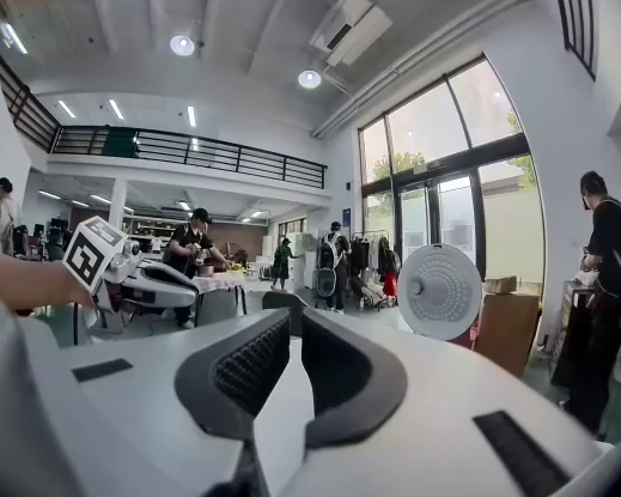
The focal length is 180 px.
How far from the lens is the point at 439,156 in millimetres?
2659

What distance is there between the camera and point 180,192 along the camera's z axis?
14.226 feet

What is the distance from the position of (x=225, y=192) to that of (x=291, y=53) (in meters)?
3.856

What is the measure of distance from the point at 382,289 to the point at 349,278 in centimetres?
77.6

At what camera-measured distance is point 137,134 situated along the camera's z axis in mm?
2558

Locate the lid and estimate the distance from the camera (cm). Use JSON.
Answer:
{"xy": [439, 290], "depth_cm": 46.2}

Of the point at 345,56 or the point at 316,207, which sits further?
the point at 316,207

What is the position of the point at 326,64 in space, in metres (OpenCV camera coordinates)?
(0.488, -4.416, 3.045)

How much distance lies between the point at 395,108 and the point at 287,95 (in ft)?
10.601

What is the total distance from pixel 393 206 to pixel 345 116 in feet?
8.916

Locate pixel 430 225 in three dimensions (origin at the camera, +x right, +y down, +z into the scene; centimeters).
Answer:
(216.2, -35.2, 295.7)

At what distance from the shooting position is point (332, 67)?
3.125 meters

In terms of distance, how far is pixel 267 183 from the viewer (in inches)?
159.10

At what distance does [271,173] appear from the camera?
14.289ft

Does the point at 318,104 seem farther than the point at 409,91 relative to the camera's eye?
Yes

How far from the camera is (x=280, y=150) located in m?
4.472

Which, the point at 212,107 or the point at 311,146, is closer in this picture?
the point at 212,107

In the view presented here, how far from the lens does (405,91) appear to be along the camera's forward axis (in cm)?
280.9
